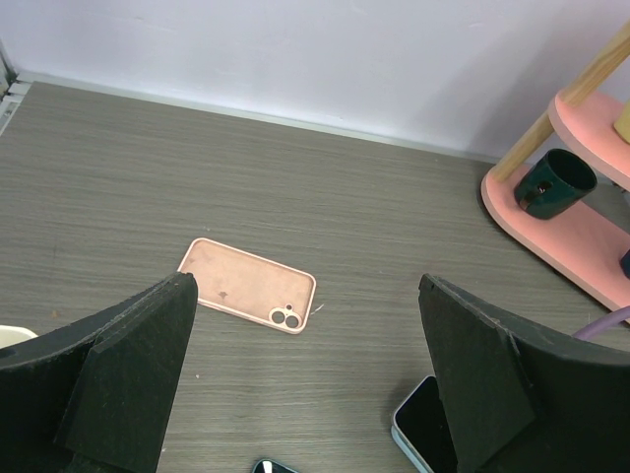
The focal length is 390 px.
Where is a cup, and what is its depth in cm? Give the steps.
Pixel: (561, 177)
Opposite edges: (534, 166), (572, 204)
Size in the image = √((572 − 534)² + (204 − 166)²) = 54 px
Actual size ≈ 8.3 cm
Distance = focal length × actual size ÷ size in the image = 390 × 8.3 ÷ 54 = 59.9 cm
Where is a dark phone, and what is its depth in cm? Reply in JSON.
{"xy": [420, 418], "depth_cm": 41.4}
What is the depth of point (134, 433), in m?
0.099
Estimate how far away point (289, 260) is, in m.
0.510
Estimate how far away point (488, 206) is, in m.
0.644
